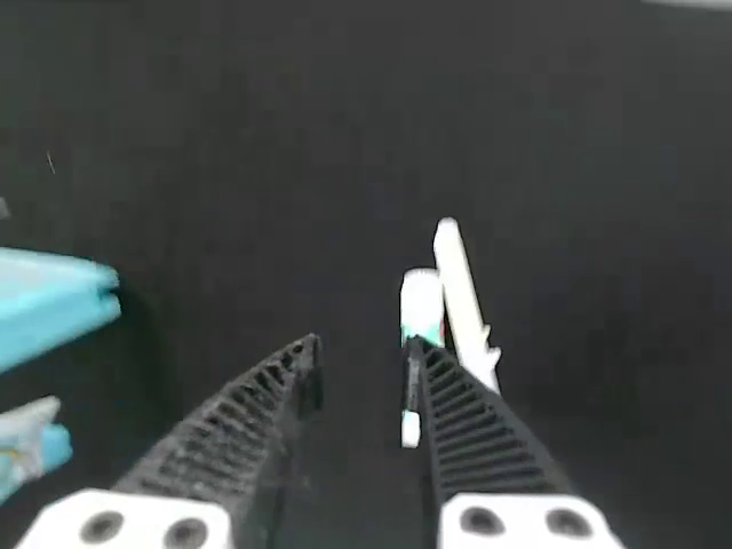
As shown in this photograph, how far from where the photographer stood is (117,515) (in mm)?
75

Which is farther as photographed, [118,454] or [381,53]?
[381,53]

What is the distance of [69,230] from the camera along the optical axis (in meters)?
0.295

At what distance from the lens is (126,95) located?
13.07 inches

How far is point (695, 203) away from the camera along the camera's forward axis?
30.9 cm

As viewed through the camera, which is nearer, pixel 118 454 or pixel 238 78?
pixel 118 454

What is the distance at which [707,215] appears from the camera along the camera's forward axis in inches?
12.02

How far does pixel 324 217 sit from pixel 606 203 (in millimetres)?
167

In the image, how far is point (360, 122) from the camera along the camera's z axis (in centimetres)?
32.6

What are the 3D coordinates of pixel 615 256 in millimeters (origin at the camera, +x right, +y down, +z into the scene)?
(145, -6, 295)

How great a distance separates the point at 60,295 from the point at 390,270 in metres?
0.165

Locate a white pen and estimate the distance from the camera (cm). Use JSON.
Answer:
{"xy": [458, 292], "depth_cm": 28.5}

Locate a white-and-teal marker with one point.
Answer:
[418,310]

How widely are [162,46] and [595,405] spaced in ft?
1.123

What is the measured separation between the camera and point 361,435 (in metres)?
0.258

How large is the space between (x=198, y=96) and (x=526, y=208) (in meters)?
0.216

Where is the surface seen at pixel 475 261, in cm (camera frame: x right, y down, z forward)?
(6.5, -0.3, 29.3)

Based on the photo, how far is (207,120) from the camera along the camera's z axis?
0.325 meters
